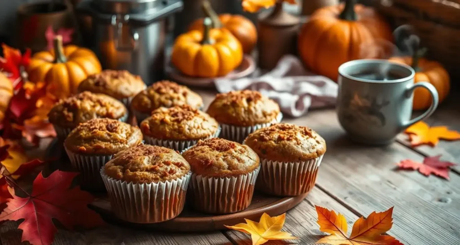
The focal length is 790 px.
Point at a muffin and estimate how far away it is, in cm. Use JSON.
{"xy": [147, 184], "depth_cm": 69.7}
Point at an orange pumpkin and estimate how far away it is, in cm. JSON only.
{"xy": [63, 68], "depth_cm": 98.6}
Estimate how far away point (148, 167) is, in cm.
70.4
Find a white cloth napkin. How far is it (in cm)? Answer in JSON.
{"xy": [288, 87], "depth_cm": 102.6}
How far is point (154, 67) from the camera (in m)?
1.070
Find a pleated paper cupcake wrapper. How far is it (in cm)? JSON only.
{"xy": [146, 199], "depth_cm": 70.4}
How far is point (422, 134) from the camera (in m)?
0.916
